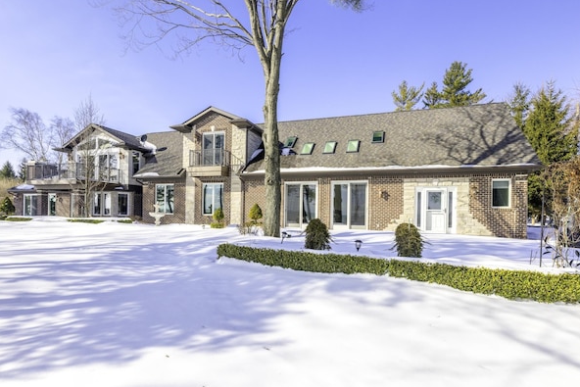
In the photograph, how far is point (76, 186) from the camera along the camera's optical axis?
1949 centimetres

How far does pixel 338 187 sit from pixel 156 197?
11.4m

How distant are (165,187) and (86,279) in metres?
13.2

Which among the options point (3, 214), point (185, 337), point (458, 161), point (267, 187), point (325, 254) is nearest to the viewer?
point (185, 337)

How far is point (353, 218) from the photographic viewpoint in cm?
1423

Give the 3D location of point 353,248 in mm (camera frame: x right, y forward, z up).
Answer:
(1541, 7168, -1347)

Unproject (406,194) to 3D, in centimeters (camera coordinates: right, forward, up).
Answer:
(533, 1352, -4)

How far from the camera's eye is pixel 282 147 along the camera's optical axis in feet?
55.4

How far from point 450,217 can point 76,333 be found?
44.8ft

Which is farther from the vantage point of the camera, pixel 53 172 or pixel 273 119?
pixel 53 172

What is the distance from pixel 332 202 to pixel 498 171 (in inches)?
278

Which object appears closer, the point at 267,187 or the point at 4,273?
the point at 4,273

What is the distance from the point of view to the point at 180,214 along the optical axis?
1723cm

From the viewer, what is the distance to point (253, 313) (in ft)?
14.3

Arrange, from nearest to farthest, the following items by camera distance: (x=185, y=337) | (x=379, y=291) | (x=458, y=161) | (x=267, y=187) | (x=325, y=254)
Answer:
(x=185, y=337) < (x=379, y=291) < (x=325, y=254) < (x=267, y=187) < (x=458, y=161)

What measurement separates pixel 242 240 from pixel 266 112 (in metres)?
4.34

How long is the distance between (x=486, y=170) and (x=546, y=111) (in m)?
14.9

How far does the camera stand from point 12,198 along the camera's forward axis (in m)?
26.1

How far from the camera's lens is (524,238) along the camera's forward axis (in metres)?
12.0

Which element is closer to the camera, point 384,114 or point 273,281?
point 273,281

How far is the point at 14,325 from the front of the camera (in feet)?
11.7

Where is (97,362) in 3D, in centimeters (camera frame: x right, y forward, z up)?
(-196, 289, -172)

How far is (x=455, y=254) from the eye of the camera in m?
7.37
